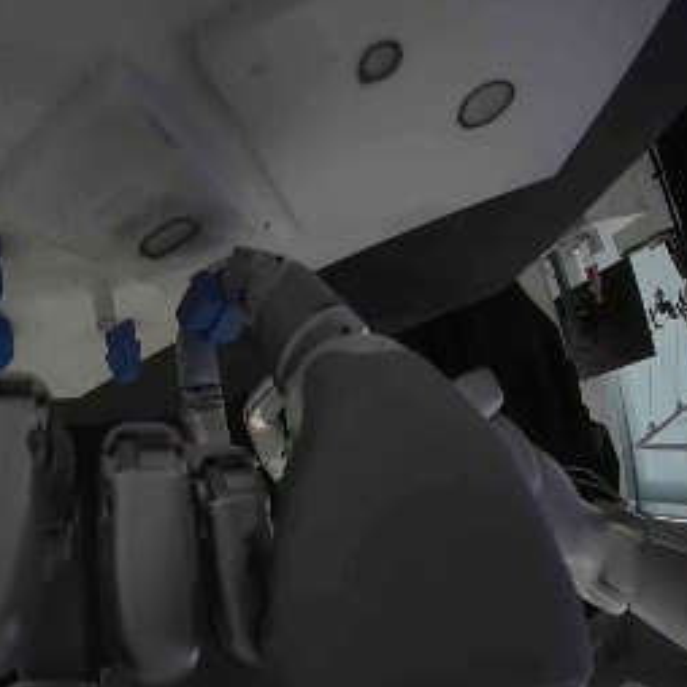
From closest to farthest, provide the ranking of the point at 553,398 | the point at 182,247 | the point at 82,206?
the point at 82,206 → the point at 182,247 → the point at 553,398

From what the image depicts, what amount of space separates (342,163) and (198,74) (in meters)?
0.064

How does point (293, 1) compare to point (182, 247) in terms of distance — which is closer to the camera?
point (293, 1)

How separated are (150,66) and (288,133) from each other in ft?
0.152

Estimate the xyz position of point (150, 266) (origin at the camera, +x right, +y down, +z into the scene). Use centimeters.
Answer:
(-7.8, -2.7, 13.6)

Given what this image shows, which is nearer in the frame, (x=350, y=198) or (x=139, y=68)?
(x=139, y=68)

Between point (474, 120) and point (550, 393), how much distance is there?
135.4 cm

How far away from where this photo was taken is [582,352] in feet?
4.679

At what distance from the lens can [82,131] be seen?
68 millimetres

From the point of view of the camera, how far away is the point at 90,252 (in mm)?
107

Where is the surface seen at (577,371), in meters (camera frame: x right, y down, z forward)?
(1.028, 0.069, 1.444)

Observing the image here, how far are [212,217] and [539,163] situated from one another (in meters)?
0.179

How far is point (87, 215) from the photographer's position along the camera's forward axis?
0.091 meters

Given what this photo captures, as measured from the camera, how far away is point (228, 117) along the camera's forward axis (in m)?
0.092

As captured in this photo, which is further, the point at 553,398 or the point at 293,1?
the point at 553,398

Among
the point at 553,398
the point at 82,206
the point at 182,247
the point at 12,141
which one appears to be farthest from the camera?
the point at 553,398

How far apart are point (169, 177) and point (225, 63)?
1.42 inches

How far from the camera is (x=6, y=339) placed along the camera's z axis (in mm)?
114

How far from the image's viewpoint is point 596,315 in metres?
1.378

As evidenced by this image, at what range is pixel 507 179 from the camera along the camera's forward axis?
198mm

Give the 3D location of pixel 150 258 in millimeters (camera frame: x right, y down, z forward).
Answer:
(-76, -29, 131)

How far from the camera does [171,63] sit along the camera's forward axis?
69 mm
